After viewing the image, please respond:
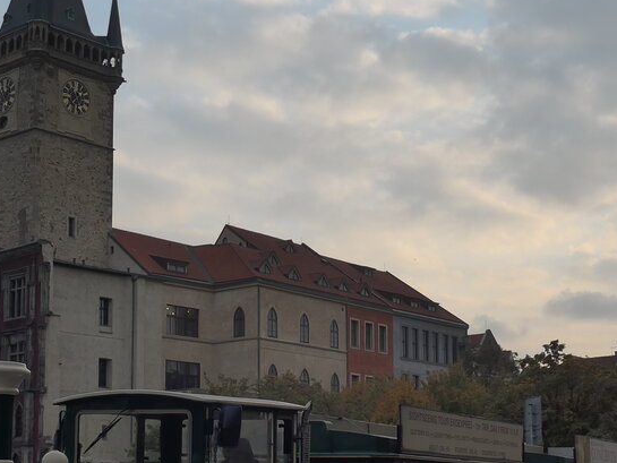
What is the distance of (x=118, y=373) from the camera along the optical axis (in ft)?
221

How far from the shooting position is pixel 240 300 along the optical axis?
2880 inches

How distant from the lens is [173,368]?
7106 cm

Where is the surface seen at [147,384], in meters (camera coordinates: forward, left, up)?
(69.11, 9.39, -8.91)

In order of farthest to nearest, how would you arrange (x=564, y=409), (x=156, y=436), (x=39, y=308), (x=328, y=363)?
(x=328, y=363)
(x=39, y=308)
(x=564, y=409)
(x=156, y=436)

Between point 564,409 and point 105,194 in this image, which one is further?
point 105,194

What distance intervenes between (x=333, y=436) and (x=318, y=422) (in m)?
0.25

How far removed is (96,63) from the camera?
242ft

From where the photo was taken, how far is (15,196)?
227 feet

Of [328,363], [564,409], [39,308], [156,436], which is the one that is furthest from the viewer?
[328,363]

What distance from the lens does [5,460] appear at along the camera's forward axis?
28.7ft

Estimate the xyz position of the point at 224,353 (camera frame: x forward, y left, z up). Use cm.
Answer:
(7321, 516, -752)

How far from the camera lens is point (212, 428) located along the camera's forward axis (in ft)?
32.3

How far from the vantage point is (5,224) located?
227 feet

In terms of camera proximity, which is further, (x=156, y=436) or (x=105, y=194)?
(x=105, y=194)

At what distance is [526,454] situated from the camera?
19688mm

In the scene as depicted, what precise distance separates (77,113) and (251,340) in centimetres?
1714

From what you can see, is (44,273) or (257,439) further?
(44,273)

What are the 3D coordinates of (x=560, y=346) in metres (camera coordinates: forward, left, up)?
(55.56, -11.61, -5.35)

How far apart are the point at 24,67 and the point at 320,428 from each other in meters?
60.1

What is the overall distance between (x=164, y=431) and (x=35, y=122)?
6168cm

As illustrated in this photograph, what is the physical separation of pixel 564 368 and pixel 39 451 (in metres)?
26.8

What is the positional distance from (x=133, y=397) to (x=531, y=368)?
158 ft
